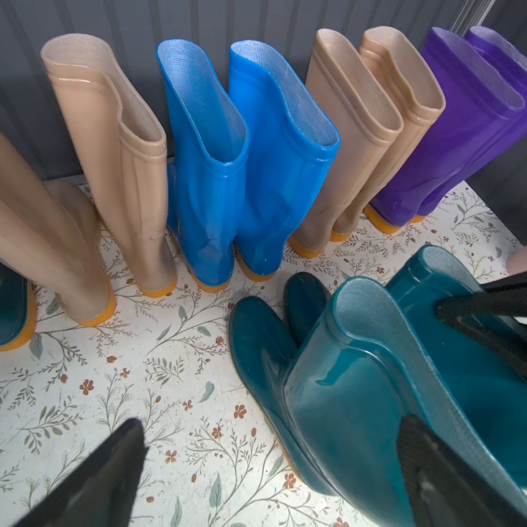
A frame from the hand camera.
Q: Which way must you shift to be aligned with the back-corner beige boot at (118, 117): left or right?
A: Left
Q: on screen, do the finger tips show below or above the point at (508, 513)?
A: Above
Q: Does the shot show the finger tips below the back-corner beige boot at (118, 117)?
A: Yes
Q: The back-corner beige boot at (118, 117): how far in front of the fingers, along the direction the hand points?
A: Roughly 7.5 in
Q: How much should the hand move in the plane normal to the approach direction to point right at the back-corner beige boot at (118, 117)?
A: Left: 4.6 in, up: 3.1 in
